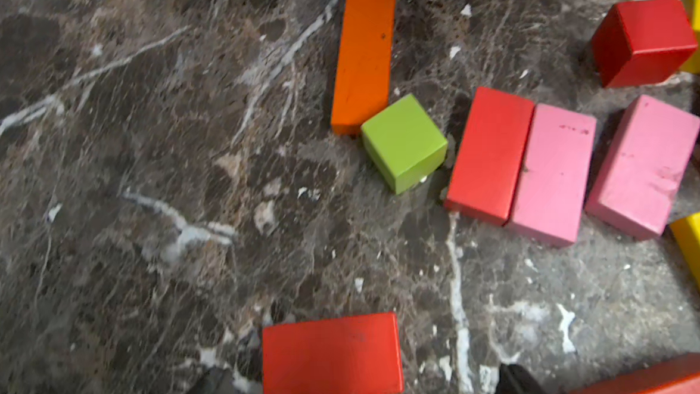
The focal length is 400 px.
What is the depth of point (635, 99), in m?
0.21
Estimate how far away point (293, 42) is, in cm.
24.8
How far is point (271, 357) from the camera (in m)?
0.17
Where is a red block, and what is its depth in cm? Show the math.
Position in the image: (643, 40)
Opposite edges: (640, 1), (648, 84)
Apparent span = √((648 - 640)² + (84 - 1)²) = 83 px
Real span ≈ 4.0 cm
Distance from the camera = focal length × real span / apparent span = 400 × 4.0 / 83 = 19.3 cm
